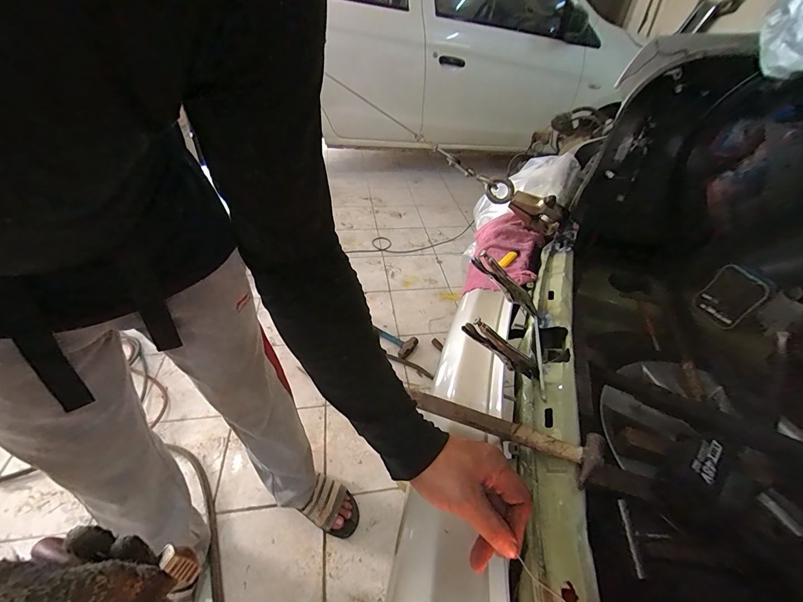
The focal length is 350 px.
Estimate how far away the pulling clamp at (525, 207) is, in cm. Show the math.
Opposite edges: (491, 180), (560, 225)
Real size across the view ≈ 19.7 cm
Size in the image = √((560 − 491)² + (225 − 180)²) = 82 px
Distance = focal length × real size / size in the image = 350 × 19.7 / 82 = 84.1 cm
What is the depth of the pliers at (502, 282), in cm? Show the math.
Opposite edges: (475, 255), (537, 317)
Real size across the view ≈ 14.8 cm
Size in the image = √((537 − 475)² + (317 − 255)²) = 88 px
Distance = focal length × real size / size in the image = 350 × 14.8 / 88 = 58.9 cm
